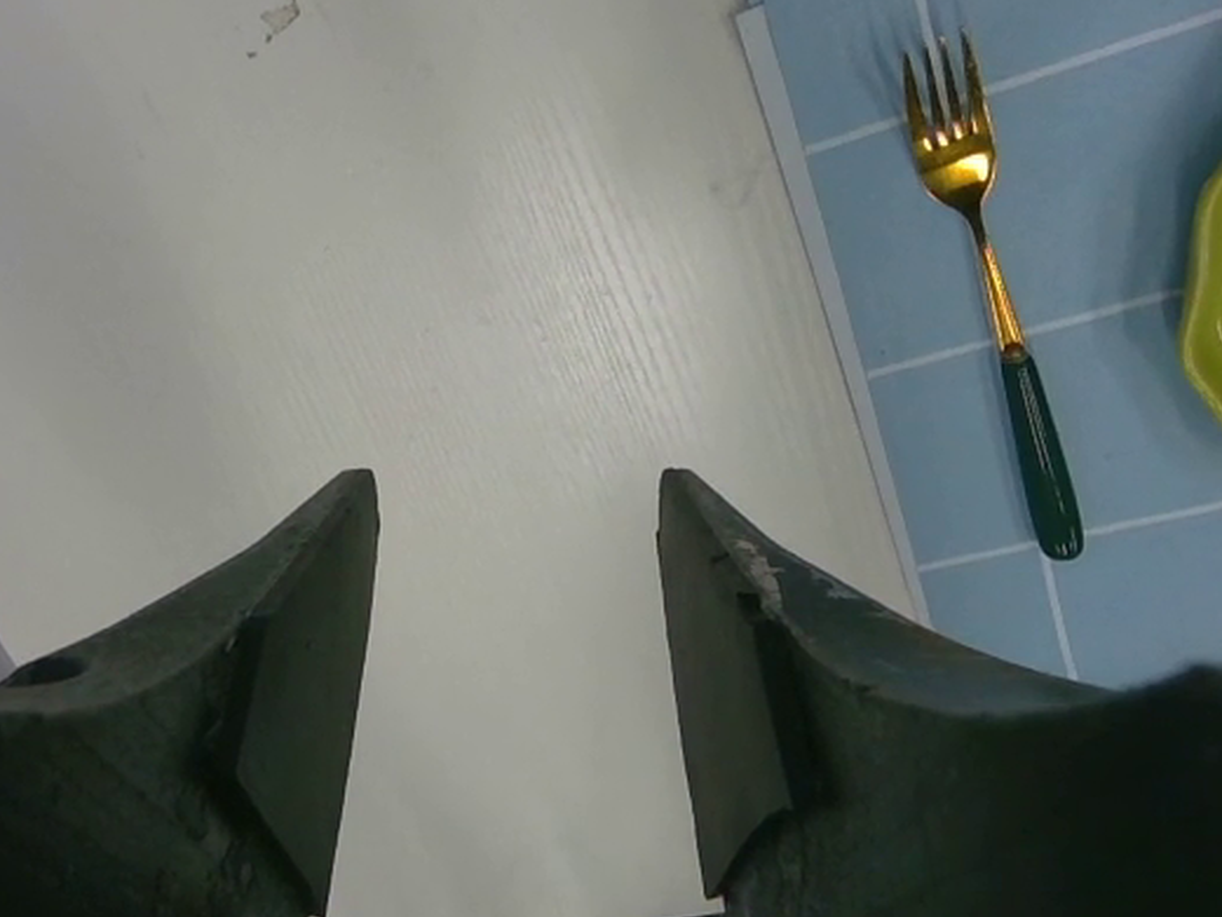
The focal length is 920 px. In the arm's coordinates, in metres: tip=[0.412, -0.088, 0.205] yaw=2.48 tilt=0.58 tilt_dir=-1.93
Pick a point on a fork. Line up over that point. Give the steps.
Fork: at (953, 153)
Where the gripper would land: (619, 249)
Error right in the picture ≈ 0.106 m
Error up in the picture ≈ 0.035 m
Picture right, in the arm's axes = (cos(yaw), sin(yaw)) = (cos(2.48), sin(2.48)) = (-0.789, 0.614)
Picture up, in the arm's axes = (-sin(yaw), cos(yaw)) = (-0.614, -0.789)
Move = error right × picture right + error up × picture up = 0.106 × (-0.789, 0.614) + 0.035 × (-0.614, -0.789) = (-0.105, 0.037) m
New position = tip + move = (0.412, -0.088) + (-0.105, 0.037) = (0.307, -0.051) m
Length of the move = √((-0.105)² + 0.037²) = 0.111 m
Lined up before moving (within 0.02 m)? 0.111 ≥ 0.02, so no
